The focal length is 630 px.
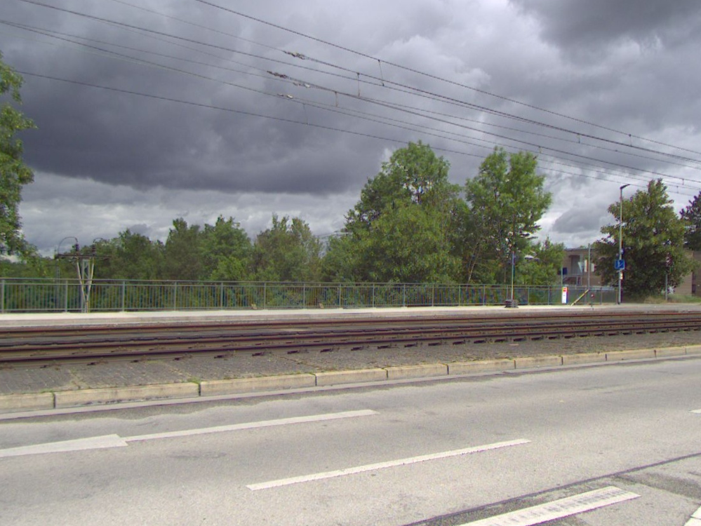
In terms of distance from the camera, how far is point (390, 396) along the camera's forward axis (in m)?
8.26

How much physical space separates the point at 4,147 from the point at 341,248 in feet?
77.8

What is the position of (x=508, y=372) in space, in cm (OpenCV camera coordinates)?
(265, 177, 1058)

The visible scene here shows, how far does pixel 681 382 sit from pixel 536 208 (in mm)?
35705

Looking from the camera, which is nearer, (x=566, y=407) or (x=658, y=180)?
(x=566, y=407)

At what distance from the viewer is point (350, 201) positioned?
2039 inches

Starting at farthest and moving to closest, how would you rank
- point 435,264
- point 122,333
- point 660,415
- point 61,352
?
point 435,264
point 122,333
point 61,352
point 660,415

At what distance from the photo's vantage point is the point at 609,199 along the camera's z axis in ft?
177

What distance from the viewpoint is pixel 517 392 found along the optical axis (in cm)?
870

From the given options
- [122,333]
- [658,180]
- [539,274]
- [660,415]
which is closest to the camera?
[660,415]

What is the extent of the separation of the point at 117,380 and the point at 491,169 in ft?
116

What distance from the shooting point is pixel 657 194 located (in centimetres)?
5140

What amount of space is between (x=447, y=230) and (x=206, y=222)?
114 ft

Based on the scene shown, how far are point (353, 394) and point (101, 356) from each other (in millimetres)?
4515

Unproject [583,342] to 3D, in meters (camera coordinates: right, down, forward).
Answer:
(5.15, 1.70, 14.16)

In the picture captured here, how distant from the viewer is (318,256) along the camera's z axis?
53.8m

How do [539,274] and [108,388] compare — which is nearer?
[108,388]

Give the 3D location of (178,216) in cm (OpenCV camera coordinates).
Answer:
(-2173, -557, 7818)

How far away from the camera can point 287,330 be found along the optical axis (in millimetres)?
14902

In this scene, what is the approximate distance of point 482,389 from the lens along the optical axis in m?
8.86

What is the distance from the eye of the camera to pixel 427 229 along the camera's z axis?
3507cm

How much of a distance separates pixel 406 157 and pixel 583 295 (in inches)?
645

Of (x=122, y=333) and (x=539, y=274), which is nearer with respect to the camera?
(x=122, y=333)
